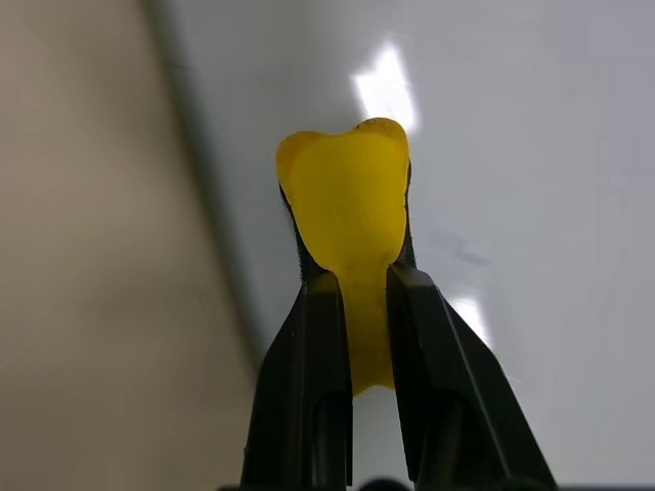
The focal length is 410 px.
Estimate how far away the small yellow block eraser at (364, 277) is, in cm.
9.9
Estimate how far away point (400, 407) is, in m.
0.082
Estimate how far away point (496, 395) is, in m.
0.063
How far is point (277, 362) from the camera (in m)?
0.069
